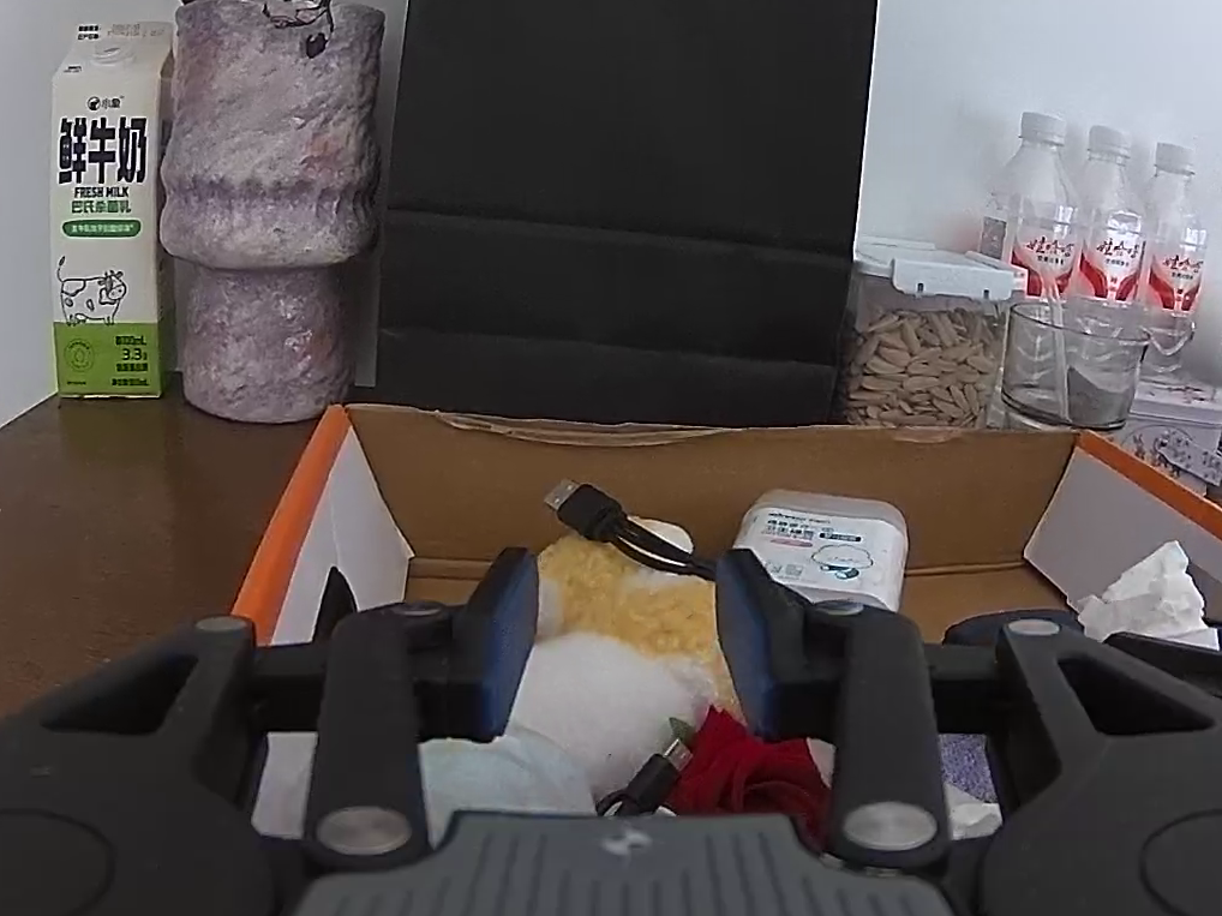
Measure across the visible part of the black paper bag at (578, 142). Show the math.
Actual size ≈ 25.0 cm
Endpoints: (395, 126), (859, 169)
Size in pixels = √((859 - 395)² + (169 - 126)²) = 466 px
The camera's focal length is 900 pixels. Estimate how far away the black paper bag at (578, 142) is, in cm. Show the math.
Distance from the camera = focal length · actual size / size in pixels = 900 · 25.0 / 466 = 48.3 cm
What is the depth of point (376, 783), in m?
0.065
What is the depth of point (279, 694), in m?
0.090
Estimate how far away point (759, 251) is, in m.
0.479
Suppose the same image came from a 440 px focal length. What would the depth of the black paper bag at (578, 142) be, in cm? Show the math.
Distance from the camera = focal length · actual size / size in pixels = 440 · 25.0 / 466 = 23.6 cm
